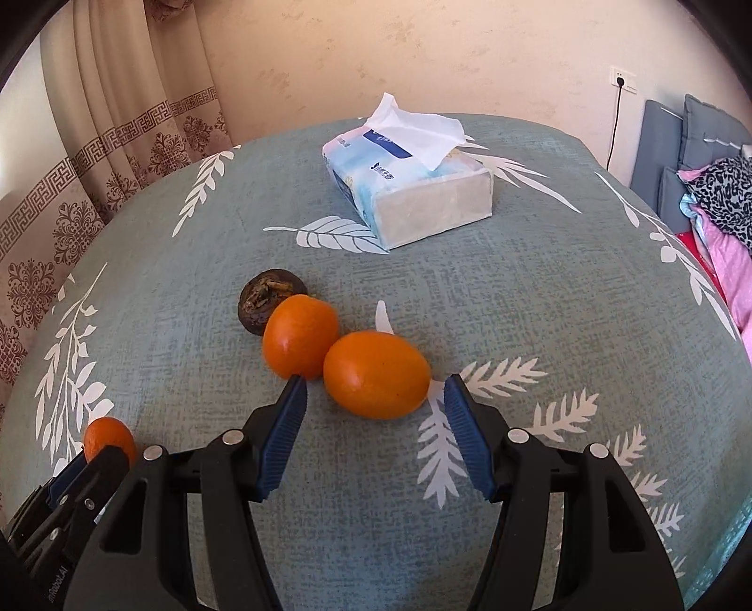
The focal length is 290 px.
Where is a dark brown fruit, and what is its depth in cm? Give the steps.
Location: (263, 301)
Edge pixels: (240, 322), (293, 273)
Size in the image = √((293 - 240)² + (322 - 273)²) = 72 px
True size ≈ 4.0 cm
Depth = focal length × true size / size in the image = 290 × 4.0 / 72 = 16.1 cm
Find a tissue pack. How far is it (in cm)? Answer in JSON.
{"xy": [408, 188], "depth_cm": 16.0}
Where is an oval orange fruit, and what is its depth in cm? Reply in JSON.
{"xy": [376, 381], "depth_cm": 10.6}
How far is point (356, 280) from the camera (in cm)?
17.5
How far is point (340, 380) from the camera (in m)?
0.11
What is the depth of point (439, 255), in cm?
18.0
